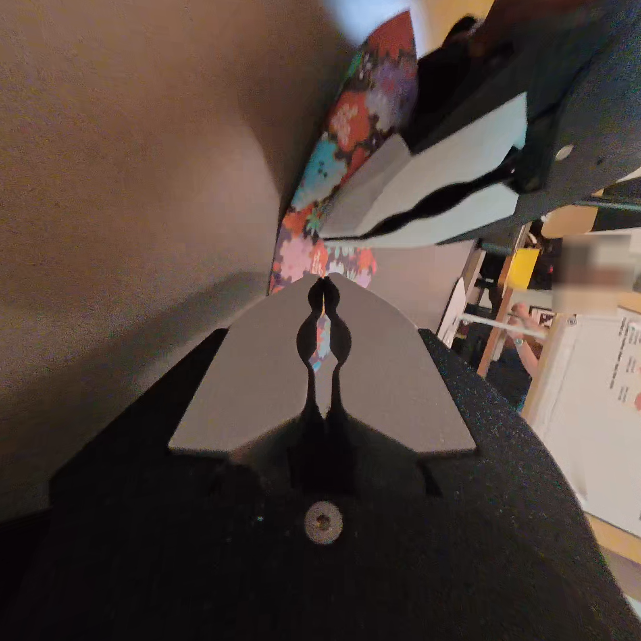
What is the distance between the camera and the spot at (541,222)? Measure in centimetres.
about 182.0 cm
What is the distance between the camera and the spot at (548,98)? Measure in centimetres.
about 10.4 cm
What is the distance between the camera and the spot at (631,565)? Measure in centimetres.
about 413.3 cm
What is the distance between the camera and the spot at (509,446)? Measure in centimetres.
about 6.6 cm
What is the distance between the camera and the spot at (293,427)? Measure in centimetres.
about 7.1 cm
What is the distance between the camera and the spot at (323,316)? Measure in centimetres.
about 18.9 cm
